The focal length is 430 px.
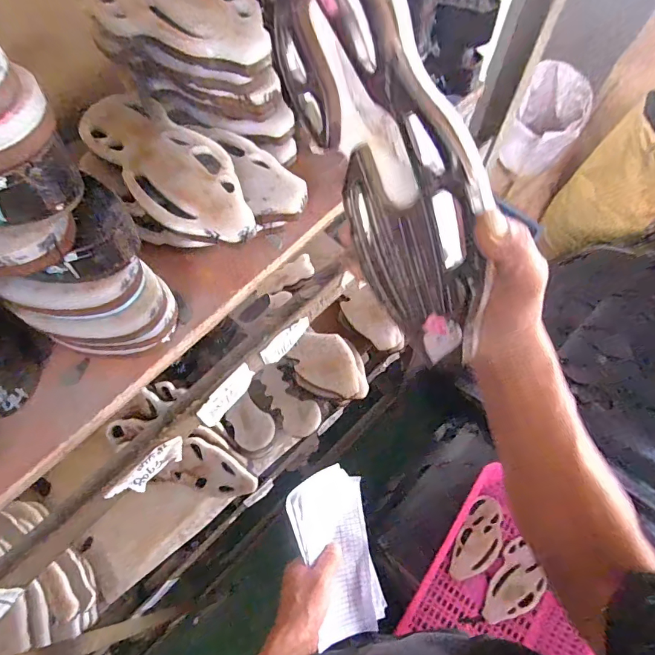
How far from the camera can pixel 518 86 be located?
1.736ft

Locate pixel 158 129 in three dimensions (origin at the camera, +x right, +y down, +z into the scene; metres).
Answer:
(-0.183, -0.207, 0.485)

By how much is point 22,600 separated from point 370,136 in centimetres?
70.9

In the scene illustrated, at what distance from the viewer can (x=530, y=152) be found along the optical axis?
1638mm

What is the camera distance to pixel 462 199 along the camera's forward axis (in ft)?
0.885

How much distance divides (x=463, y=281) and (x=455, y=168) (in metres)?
0.068

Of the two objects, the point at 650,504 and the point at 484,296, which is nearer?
the point at 484,296

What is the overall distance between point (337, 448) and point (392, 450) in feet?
0.555

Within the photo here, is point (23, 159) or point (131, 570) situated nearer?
point (23, 159)

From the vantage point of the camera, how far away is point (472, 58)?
1.828ft

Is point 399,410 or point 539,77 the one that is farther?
point 539,77

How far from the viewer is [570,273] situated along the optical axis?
4.905 ft

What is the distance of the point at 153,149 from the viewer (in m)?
0.465

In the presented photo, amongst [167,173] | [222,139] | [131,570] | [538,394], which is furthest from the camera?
[131,570]

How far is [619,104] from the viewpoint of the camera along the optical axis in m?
1.650

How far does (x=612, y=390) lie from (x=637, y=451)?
0.171 metres

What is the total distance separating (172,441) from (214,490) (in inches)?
17.34

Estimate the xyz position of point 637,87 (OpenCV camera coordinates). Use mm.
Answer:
(1012, -767, 1550)

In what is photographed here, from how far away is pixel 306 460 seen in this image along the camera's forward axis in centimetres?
125.0

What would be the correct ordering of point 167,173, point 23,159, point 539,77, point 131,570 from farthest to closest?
1. point 539,77
2. point 131,570
3. point 167,173
4. point 23,159

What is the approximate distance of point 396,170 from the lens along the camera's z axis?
308 mm

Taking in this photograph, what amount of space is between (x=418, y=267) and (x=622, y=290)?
143.9cm

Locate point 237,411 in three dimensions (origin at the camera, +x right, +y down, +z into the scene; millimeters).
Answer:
(-174, 164, 793)
